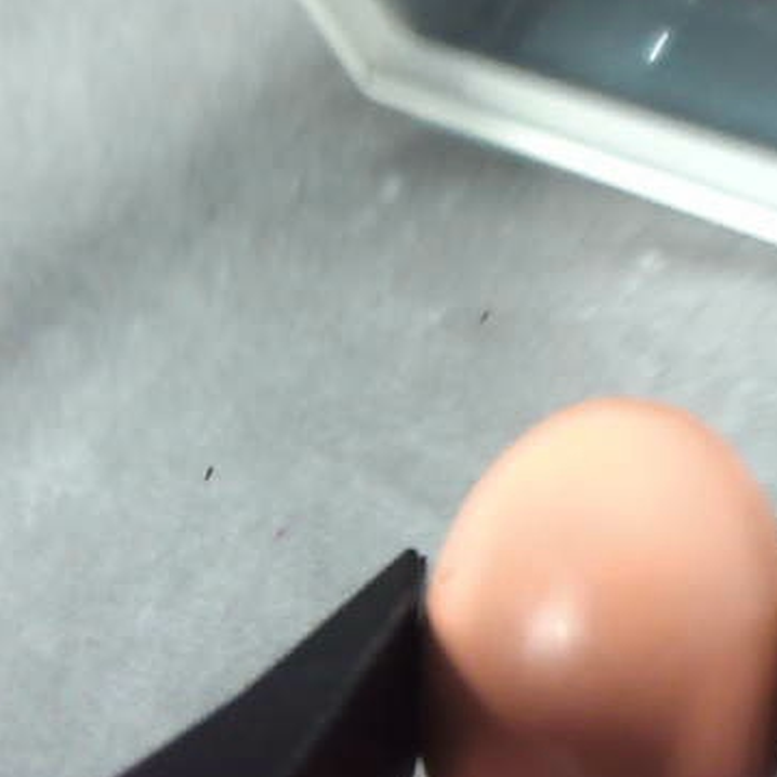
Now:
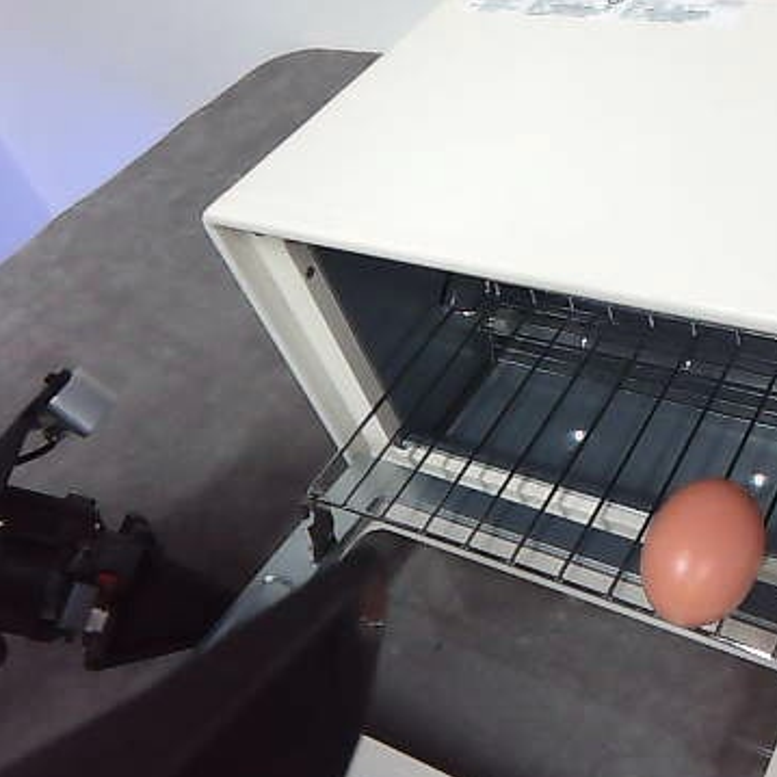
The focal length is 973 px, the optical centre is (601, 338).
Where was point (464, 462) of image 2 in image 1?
[504, 81]
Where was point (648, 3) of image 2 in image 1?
out of view
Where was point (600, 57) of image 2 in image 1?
out of view
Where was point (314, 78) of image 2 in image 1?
out of view
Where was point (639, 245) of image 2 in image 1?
out of view
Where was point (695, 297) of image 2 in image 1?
out of view
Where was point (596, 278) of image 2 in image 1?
out of view
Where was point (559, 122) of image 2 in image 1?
out of view
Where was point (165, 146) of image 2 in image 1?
out of view
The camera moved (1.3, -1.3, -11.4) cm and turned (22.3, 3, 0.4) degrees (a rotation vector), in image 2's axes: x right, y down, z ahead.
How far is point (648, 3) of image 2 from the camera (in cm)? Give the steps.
Match in image 1: out of view, so can't triangulate
Estimated depth ≈ 46.1 cm
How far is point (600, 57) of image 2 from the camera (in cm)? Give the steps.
Match in image 1: out of view, so can't triangulate
Estimated depth ≈ 43.3 cm
